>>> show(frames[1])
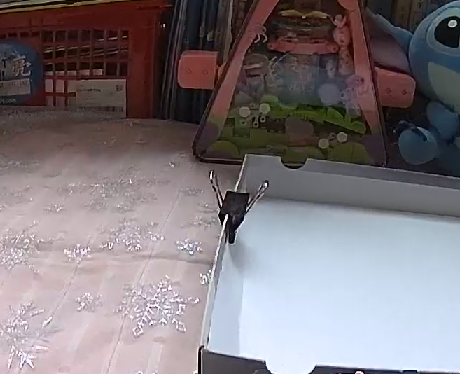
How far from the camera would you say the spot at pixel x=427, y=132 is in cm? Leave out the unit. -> 45.6
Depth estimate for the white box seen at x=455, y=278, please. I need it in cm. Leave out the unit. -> 31.9
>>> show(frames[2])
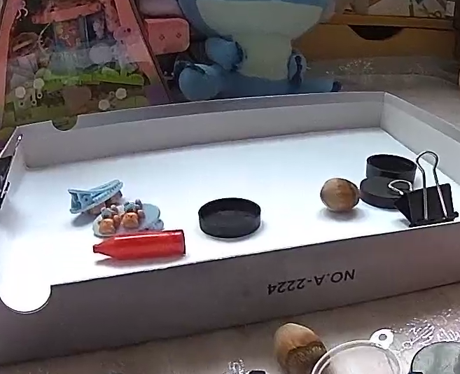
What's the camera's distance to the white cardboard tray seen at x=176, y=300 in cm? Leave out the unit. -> 19.1
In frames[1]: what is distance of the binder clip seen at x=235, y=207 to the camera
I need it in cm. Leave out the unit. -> 32.1
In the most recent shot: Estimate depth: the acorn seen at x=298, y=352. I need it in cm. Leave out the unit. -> 17.4
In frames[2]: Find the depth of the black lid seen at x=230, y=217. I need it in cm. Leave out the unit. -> 27.7
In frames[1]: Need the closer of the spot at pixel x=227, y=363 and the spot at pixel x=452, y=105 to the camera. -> spot at pixel x=227, y=363
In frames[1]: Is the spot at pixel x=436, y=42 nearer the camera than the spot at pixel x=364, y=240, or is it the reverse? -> spot at pixel x=364, y=240
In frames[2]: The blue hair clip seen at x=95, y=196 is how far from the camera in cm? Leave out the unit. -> 29.7
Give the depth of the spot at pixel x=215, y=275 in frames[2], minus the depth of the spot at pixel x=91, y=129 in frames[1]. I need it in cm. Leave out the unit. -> -34.4
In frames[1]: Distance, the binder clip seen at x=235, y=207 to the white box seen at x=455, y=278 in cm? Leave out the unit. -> 15.3
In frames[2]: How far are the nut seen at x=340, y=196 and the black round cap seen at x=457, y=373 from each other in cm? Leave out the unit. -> 14.4
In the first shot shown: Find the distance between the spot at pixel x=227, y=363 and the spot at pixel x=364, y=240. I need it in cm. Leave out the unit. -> 18.6
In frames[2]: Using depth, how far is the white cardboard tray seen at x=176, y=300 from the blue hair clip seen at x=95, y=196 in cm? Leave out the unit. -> 12.6
